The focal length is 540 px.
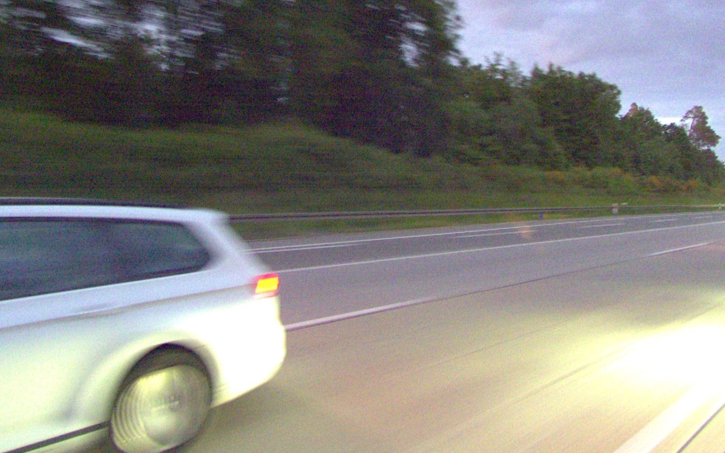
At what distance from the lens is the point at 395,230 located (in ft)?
82.3

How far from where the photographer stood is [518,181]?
50.4 metres

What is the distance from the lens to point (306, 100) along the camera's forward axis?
4444 cm

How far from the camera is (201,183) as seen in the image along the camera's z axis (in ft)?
76.5

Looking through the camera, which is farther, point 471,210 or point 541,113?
point 541,113

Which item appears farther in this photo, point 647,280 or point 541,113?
point 541,113

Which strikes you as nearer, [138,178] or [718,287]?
[718,287]

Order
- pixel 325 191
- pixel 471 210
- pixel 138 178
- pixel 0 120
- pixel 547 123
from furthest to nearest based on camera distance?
pixel 547 123
pixel 471 210
pixel 325 191
pixel 138 178
pixel 0 120

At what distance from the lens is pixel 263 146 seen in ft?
87.7

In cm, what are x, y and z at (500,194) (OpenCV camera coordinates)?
(1152, -268, 4718)

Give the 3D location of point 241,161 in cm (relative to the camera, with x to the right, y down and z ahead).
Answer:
(-590, -306, 2578)

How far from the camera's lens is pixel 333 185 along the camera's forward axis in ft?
98.9

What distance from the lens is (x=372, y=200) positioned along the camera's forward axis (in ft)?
103

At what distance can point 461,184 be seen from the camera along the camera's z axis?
42.9 meters

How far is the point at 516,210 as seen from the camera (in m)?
39.6

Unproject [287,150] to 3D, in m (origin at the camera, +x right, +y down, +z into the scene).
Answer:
(-3.90, -3.81, 27.82)

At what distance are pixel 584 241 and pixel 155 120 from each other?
28634 millimetres

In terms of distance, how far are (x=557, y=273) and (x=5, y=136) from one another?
17872 millimetres

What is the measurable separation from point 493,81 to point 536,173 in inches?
1106

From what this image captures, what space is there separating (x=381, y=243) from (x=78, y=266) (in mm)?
14296

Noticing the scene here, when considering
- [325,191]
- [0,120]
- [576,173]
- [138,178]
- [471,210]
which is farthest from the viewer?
[576,173]

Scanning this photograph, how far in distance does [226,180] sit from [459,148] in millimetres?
40132

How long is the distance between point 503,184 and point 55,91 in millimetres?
36371
